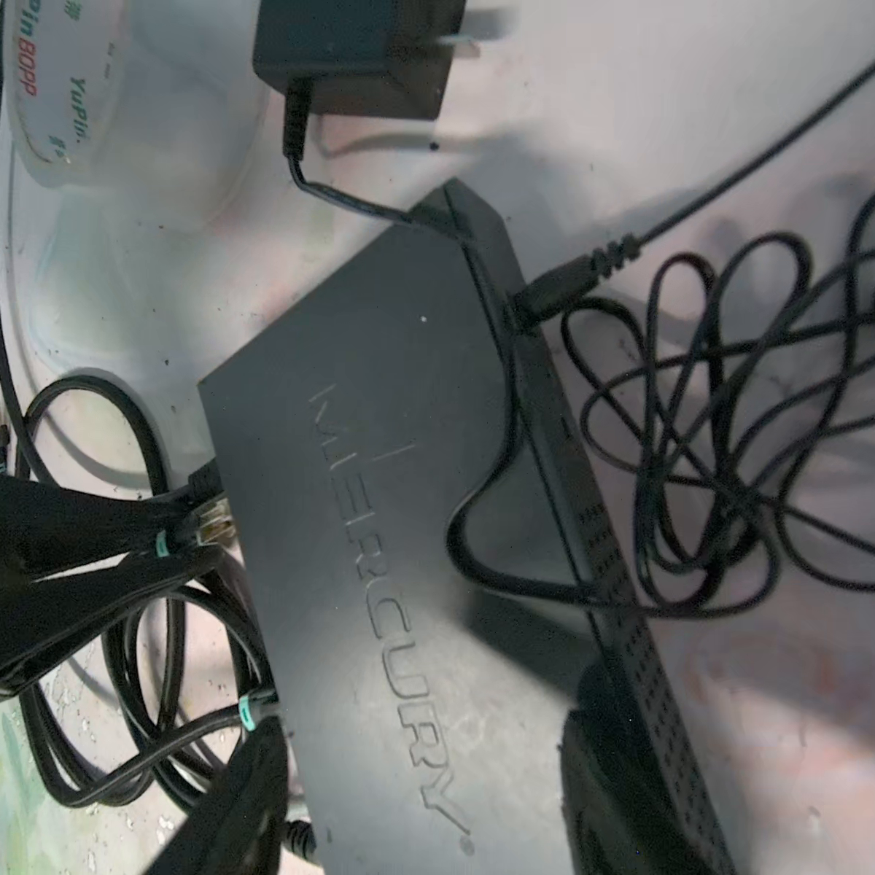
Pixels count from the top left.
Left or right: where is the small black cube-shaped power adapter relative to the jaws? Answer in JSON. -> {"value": "left"}
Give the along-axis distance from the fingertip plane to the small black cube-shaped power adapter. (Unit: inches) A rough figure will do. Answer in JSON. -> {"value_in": 3}
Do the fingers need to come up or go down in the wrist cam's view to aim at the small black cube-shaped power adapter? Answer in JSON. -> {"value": "up"}
